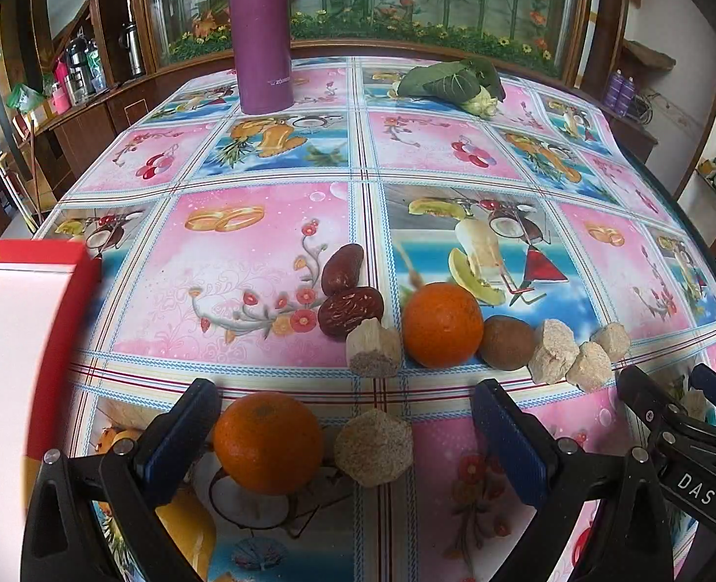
Prompt: What distance separates the spot at pixel (523,308) from the camera?
Response: About 0.14 metres

Prompt: Need the camera-distance difference: the spot at pixel (411,151) minus the spot at pixel (583,247).
Response: About 0.06 metres

Prompt: Does the camera see the spot at pixel (126,372) at a greater distance than the spot at pixel (104,205)?
Response: No

Prompt: For this image, determine the depth of the spot at pixel (228,168).
Response: About 0.21 metres

Prompt: Guess how far the spot at pixel (476,288) is from the lens.
Response: About 0.15 metres

Prompt: Measure how far the spot at pixel (104,205) and the spot at pixel (476,288) are from each other.
Response: About 0.29 metres

Prompt: Based on this photo, what's the distance between the spot at pixel (411,151) and the spot at pixel (228,168)?
Response: About 0.15 metres

Prompt: I want to know how far the spot at pixel (523,308) is from the spot at pixel (583,247).
Response: About 0.09 metres

